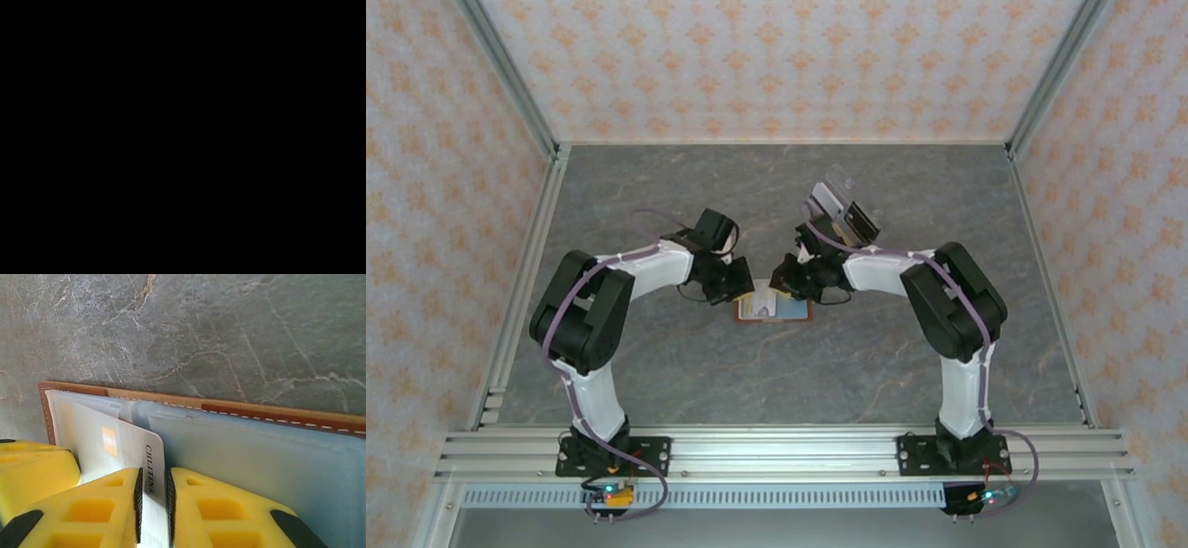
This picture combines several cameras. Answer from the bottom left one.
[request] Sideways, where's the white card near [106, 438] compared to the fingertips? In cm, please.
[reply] left 2.0 centimetres
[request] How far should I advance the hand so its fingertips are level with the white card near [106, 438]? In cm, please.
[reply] ~1.9 centimetres
